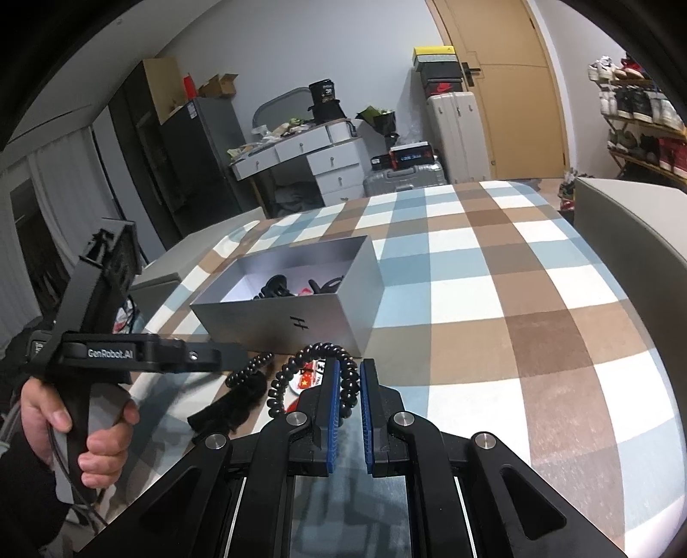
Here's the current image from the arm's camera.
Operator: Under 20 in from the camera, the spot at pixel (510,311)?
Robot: yes
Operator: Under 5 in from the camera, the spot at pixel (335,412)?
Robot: yes
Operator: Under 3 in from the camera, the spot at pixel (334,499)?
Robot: no
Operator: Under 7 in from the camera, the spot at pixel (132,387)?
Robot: no
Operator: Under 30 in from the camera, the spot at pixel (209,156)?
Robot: no
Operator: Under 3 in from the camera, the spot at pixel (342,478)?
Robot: no
